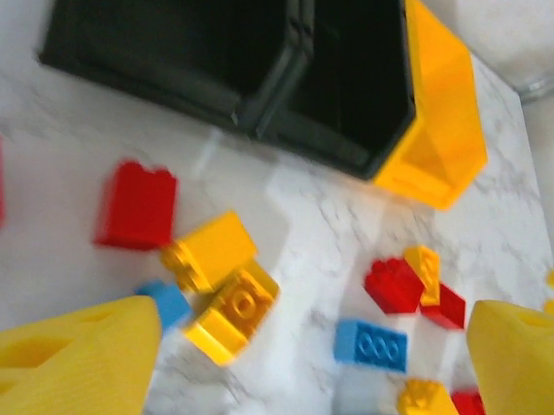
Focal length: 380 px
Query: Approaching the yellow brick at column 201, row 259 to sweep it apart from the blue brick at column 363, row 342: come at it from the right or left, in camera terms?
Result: Right.
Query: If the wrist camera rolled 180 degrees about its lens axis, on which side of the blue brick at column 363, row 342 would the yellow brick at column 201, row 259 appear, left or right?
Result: Right.
